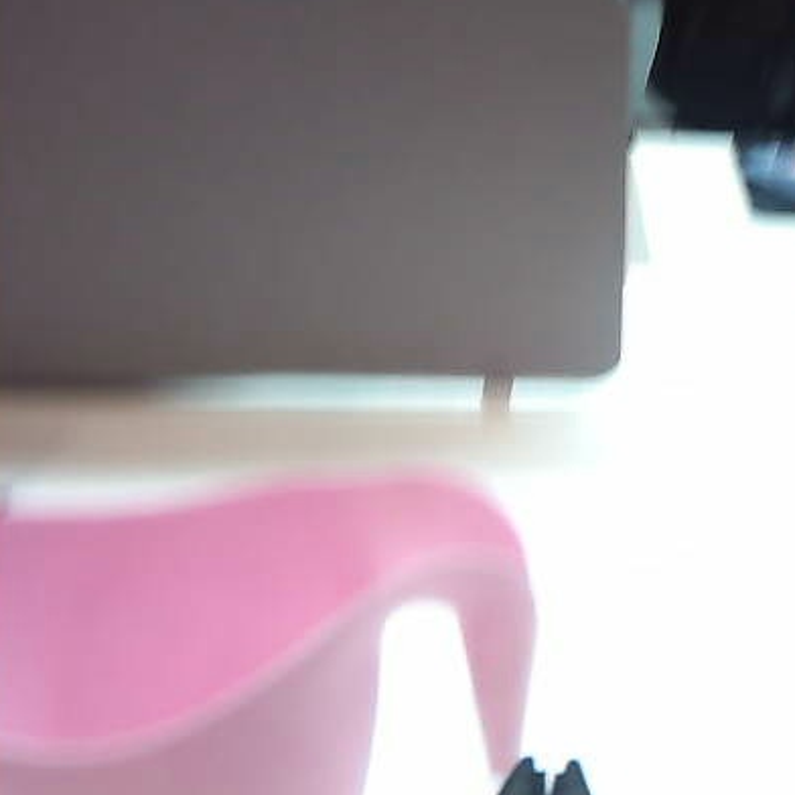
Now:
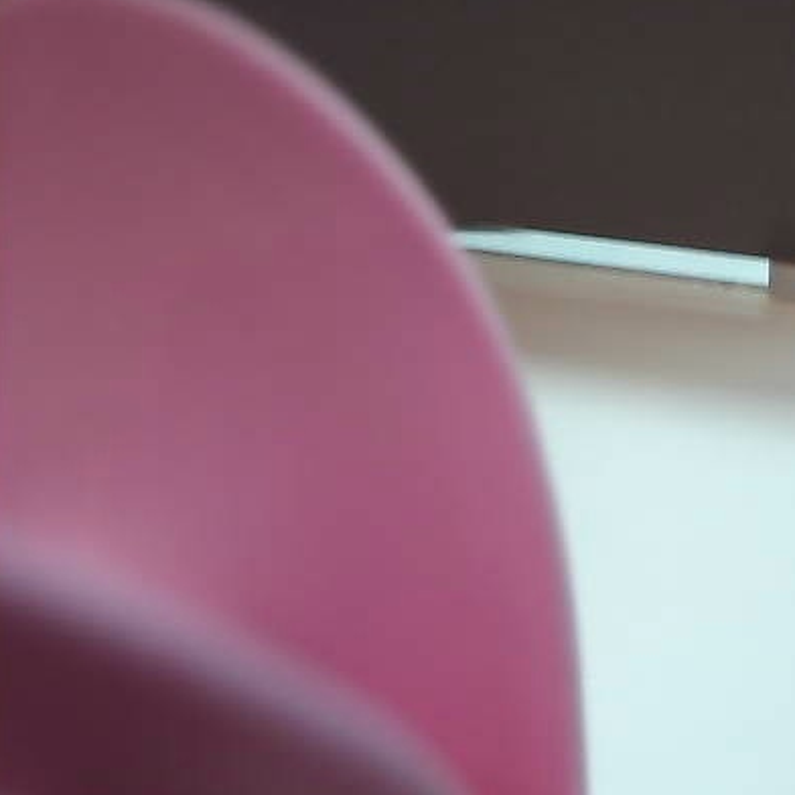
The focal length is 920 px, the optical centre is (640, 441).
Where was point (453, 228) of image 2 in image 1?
[251, 378]
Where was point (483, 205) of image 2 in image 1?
[276, 363]
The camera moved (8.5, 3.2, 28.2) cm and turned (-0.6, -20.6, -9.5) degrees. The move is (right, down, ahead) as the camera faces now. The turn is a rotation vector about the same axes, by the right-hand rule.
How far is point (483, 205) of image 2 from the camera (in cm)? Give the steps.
In image 1: (276, 363)
Lens distortion: small
With the camera's turn undone = (276, 363) rotated by (0.6, 20.6, 9.5) degrees = (640, 330)
Shift in x = 640 - 483 = 157 px
Pixels from centre = 640 - 640 = 0 px
Depth = (focal length * move right - pixels from centre * move ahead) / shift = (920 * 8.5 - 0 * 28.2) / 157 = (7820 - 0) / 157 = 7820 / 157 = 49.8 cm
